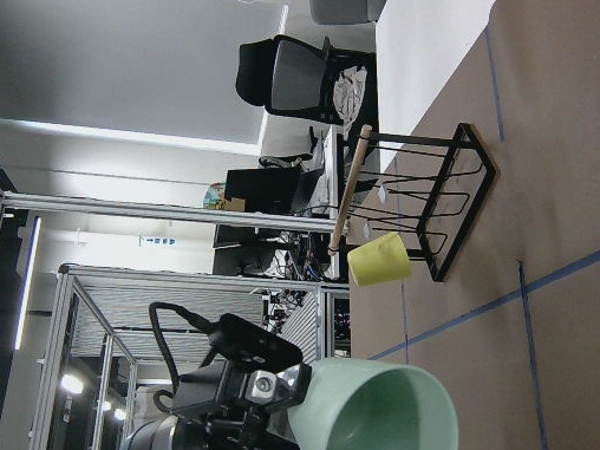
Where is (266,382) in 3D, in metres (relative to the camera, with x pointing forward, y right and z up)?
(0.409, -0.025, -0.118)

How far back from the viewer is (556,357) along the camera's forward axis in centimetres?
58.8

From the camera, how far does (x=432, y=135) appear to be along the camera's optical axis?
3.235 feet

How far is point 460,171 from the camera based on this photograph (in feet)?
2.803

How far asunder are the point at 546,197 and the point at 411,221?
0.429m

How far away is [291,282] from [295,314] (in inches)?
18.14

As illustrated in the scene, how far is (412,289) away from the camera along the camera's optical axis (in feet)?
3.361

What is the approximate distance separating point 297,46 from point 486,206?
8.879ft

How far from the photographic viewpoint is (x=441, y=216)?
2.989ft

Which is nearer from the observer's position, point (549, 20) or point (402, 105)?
point (549, 20)

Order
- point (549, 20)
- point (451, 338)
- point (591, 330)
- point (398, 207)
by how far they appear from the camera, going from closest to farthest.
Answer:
point (591, 330)
point (549, 20)
point (451, 338)
point (398, 207)

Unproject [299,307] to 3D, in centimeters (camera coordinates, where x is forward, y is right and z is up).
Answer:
(242.9, -0.3, -36.9)

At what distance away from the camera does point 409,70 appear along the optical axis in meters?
1.447

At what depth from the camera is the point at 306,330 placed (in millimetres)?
2251

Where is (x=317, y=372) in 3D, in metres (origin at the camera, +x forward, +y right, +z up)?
(0.414, 0.013, -0.113)

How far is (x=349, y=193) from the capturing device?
0.855m

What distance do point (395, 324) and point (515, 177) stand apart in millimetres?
490

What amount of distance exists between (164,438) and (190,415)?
5.6cm

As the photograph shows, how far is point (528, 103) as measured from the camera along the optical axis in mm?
682

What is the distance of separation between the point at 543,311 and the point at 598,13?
0.322 metres

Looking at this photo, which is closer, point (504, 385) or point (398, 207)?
point (504, 385)

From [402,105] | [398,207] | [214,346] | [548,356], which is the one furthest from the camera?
[402,105]

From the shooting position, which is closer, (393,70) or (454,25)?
(454,25)
